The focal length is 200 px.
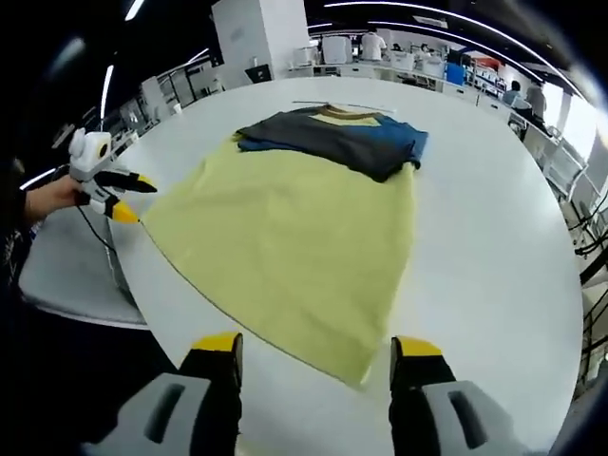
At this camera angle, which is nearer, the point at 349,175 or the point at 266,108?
the point at 349,175

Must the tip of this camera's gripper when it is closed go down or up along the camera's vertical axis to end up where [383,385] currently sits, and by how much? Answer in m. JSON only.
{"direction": "down", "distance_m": 0.034}

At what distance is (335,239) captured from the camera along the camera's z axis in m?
0.169

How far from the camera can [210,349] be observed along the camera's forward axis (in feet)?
0.259

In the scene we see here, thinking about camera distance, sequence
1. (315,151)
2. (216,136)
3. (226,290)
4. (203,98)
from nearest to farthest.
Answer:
1. (226,290)
2. (315,151)
3. (216,136)
4. (203,98)

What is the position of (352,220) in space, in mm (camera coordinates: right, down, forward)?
(35, -21, 180)

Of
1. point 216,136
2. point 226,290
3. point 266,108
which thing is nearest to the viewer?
point 226,290

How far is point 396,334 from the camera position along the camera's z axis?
118 mm

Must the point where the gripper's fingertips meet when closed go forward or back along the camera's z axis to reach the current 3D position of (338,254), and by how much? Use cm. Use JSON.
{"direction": "forward", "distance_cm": 3.3}

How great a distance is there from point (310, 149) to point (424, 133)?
211mm

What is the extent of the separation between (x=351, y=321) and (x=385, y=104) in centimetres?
53.5

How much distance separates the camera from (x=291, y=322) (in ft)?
0.433

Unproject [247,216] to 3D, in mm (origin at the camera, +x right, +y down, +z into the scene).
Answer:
(-69, -29, 199)

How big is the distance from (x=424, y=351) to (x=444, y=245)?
0.112m

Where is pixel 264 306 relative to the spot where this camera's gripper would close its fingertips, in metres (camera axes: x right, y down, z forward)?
(-0.048, -0.009, 0.013)

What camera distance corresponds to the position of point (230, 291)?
0.151 m

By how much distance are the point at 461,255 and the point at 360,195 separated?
0.383 feet

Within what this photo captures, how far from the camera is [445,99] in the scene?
0.511m

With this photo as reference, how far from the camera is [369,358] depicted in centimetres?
11.0

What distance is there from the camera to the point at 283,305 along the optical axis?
140 millimetres

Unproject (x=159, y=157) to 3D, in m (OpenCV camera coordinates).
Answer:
(-0.450, -0.252, 0.412)

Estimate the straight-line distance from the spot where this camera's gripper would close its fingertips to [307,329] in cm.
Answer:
1.6

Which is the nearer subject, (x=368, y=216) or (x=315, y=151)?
(x=368, y=216)

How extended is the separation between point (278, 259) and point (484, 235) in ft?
0.676

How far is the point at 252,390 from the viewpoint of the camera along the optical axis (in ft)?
0.343

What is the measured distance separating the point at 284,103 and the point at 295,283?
0.563 m

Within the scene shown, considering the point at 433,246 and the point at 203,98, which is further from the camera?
the point at 203,98
